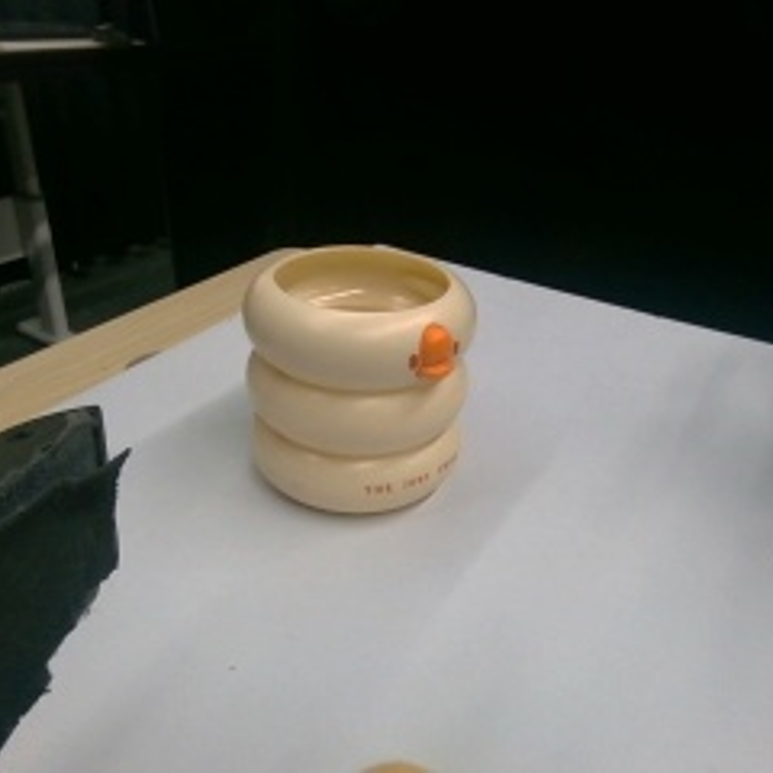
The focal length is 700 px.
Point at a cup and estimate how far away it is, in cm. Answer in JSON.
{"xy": [359, 314], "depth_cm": 27.6}
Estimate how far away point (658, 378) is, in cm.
44.8
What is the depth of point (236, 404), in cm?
39.9
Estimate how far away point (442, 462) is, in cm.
32.2
